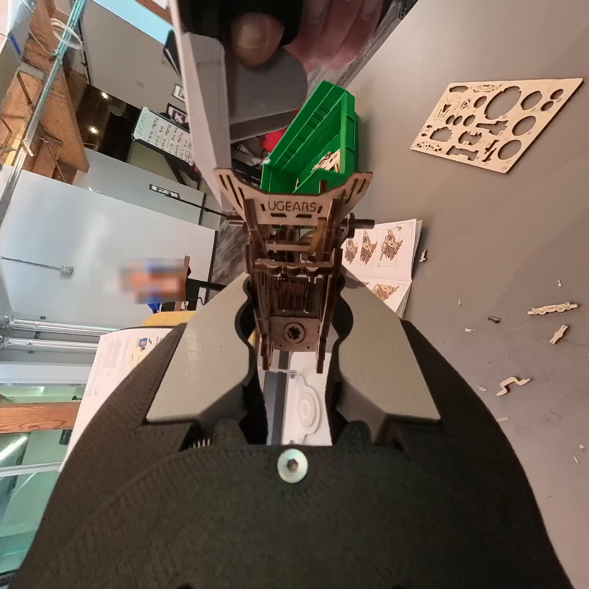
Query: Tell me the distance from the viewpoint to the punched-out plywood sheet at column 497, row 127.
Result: 296 millimetres
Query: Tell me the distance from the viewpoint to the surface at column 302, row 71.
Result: 120 millimetres
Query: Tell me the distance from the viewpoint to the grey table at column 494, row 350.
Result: 258 millimetres
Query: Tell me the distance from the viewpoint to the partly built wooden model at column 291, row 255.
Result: 120 millimetres
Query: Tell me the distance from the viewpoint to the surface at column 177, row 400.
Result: 65 millimetres
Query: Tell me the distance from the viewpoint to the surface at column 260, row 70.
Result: 113 millimetres
